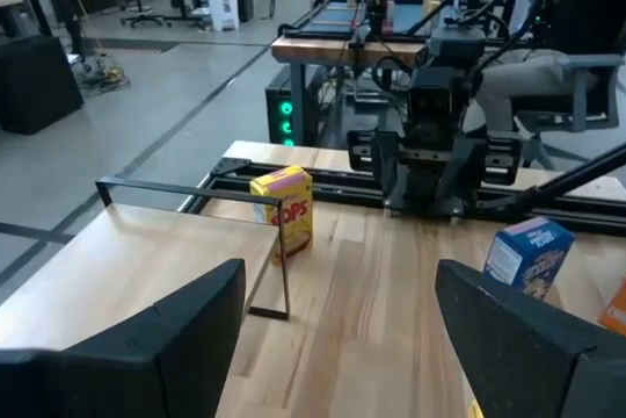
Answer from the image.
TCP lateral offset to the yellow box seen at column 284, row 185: Left by 4.6 centimetres.
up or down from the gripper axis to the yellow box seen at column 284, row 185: Down.
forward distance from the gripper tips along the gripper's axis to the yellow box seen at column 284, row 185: 36.9 centimetres.
